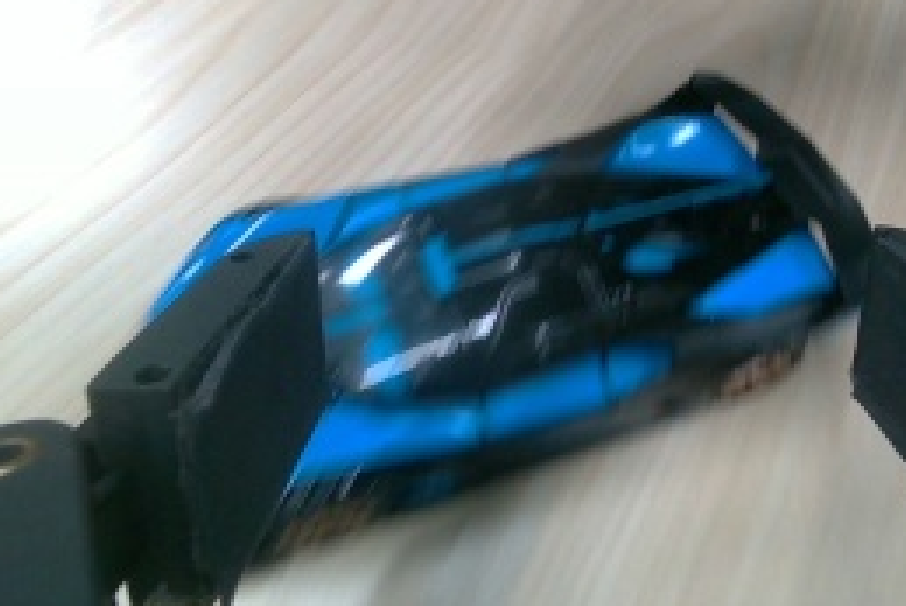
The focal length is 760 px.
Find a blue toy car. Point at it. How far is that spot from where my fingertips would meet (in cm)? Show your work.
Where the fingertips would meet: pixel (582, 278), depth ≈ 11.4 cm
Blue toy car: pixel (571, 288), depth ≈ 14.4 cm
Ahead = object depth - fingertip depth = 14.4 - 11.4 = 3.0 cm
Right of the fingertips ≈ 0.1 cm
Down from the fingertips ≈ 0.4 cm
Straight-line distance = sqrt(ahead^2 + right^2 + down^2) = sqrt(3.0^2 + 0.1^2 + 0.4^2) = 3.0 cm
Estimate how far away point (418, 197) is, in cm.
16.4
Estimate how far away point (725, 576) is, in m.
0.145
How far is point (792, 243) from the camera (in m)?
0.159
